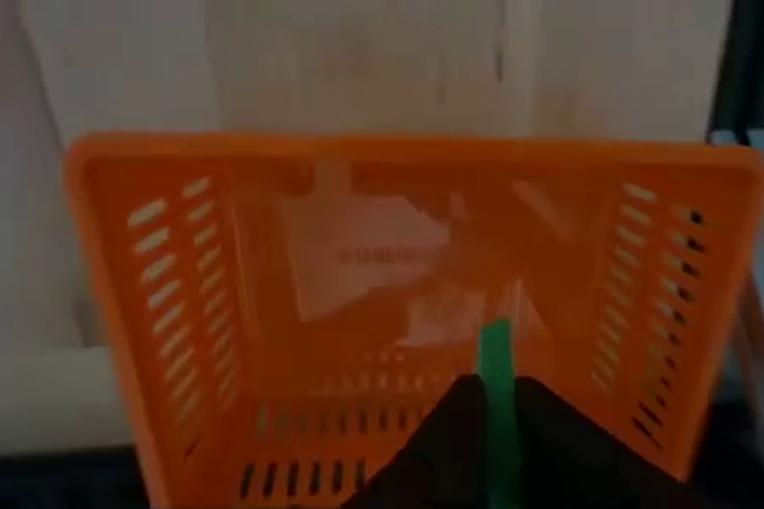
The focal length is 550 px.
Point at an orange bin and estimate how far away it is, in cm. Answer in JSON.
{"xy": [310, 263], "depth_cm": 18.1}
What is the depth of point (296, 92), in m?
0.160
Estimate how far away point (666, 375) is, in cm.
15.8
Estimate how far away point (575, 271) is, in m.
0.192
